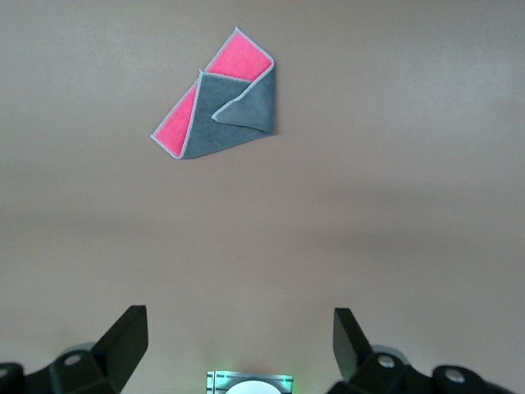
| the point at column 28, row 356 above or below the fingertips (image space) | below |
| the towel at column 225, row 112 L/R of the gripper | left |
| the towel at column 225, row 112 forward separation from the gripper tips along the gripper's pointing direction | 407 mm |
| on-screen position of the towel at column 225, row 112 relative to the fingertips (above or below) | above |
